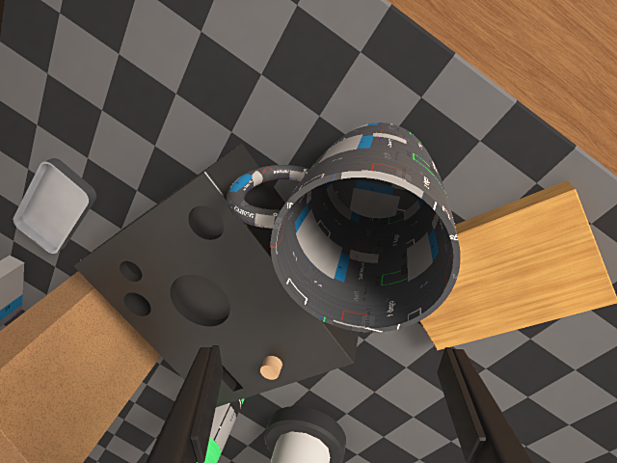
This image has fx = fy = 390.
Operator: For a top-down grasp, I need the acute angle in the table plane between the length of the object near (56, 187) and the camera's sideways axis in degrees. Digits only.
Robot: 47
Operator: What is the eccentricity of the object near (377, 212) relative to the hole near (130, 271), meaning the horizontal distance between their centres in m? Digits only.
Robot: 0.19
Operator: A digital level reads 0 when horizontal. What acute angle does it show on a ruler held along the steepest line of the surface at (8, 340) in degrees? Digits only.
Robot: 90
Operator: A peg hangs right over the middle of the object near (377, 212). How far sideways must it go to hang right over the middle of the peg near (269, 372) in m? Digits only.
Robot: 0.15
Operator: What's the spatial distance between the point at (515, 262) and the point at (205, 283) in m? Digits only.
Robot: 0.22
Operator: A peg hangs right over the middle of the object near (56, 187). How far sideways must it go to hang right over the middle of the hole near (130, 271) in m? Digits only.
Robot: 0.12
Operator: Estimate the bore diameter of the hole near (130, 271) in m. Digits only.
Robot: 0.02
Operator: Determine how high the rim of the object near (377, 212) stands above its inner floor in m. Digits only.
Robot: 0.11
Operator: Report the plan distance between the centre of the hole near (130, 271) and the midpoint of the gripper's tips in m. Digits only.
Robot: 0.18
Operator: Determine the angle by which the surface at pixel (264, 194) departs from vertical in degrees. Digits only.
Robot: 0
